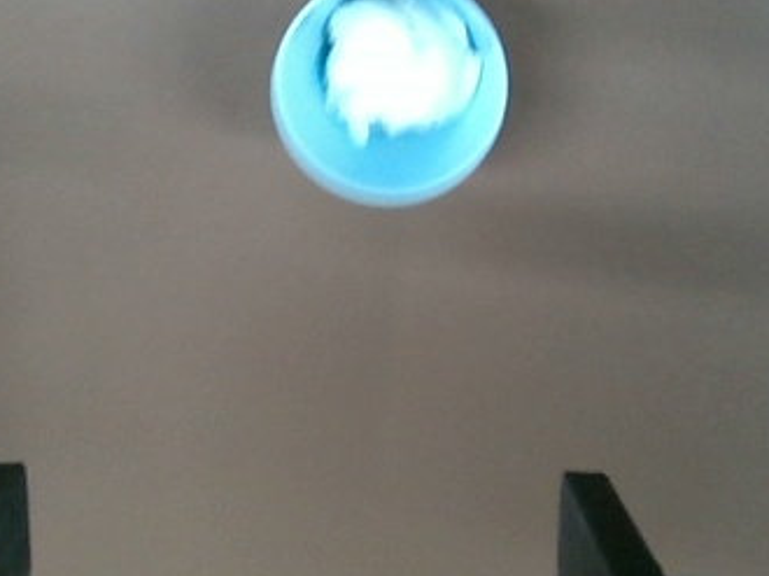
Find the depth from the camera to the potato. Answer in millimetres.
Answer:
I don't see any potato in this image.
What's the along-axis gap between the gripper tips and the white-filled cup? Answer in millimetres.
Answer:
181 mm
